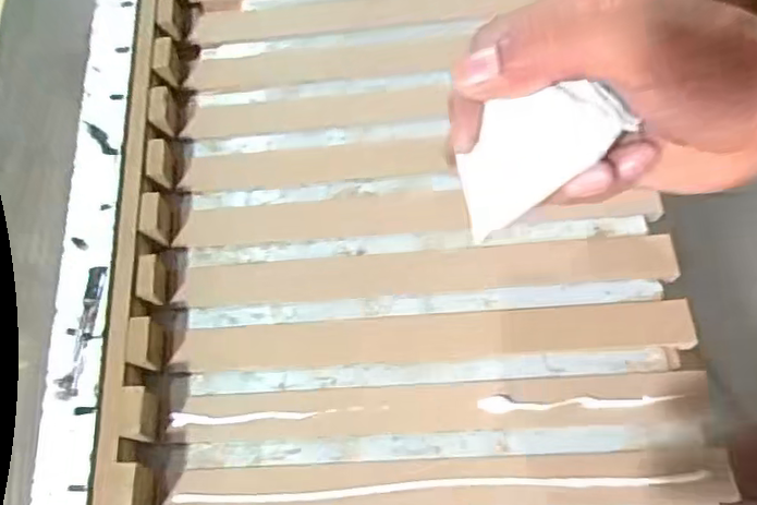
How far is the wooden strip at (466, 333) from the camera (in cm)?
28.6
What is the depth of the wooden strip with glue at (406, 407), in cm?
27.4
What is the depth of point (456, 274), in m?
0.287
